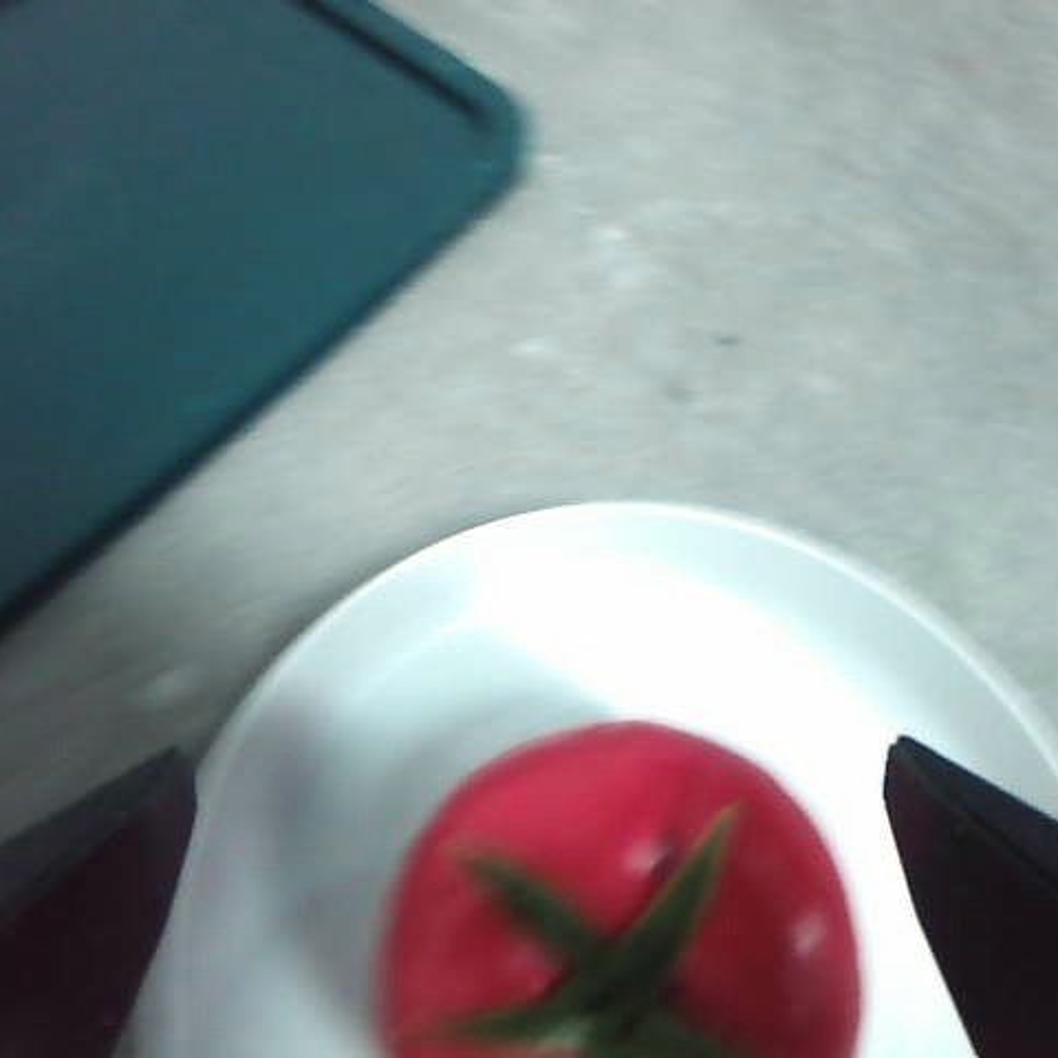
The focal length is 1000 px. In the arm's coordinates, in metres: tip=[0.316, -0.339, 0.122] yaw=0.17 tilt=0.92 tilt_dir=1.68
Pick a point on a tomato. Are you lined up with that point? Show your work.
Tomato: at (620, 904)
Where the gripper would land if lowered straight down: (534, 847)
Error right in the picture ≈ 0.013 m
Error up in the picture ≈ -0.008 m
Picture right, in the arm's axes = (cos(yaw), sin(yaw)) = (cos(0.17), sin(0.17)) = (0.986, 0.169)
Picture up, in the arm's axes = (-sin(yaw), cos(yaw)) = (-0.169, 0.986)
Move = error right × picture right + error up × picture up = 0.013 × (0.986, 0.169) + (-0.008) × (-0.169, 0.986) = (0.014, -0.006) m
Target = tip + move = (0.316, -0.339) + (0.014, -0.006) = (0.330, -0.345) m
Length of the move = √(0.014² + (-0.006)²) = 0.015 m
Lined up (within 0.02 m)? 0.015 < 0.02, so yes
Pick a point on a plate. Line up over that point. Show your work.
Plate: at (549, 620)
Where the gripper would land if lowered straight down: (534, 847)
Error right in the picture ≈ 0.006 m
Error up in the picture ≈ 0.065 m
Picture right, in the arm's axes = (cos(yaw), sin(yaw)) = (cos(0.17), sin(0.17)) = (0.986, 0.169)
Picture up, in the arm's axes = (-sin(yaw), cos(yaw)) = (-0.169, 0.986)
Move = error right × picture right + error up × picture up = 0.006 × (0.986, 0.169) + 0.065 × (-0.169, 0.986) = (-0.005, 0.065) m
Target = tip + move = (0.316, -0.339) + (-0.005, 0.065) = (0.311, -0.274) m
Length of the move = √((-0.005)² + 0.065²) = 0.065 m
Lined up before the move (within 0.02 m)? 0.065 ≥ 0.02, so no
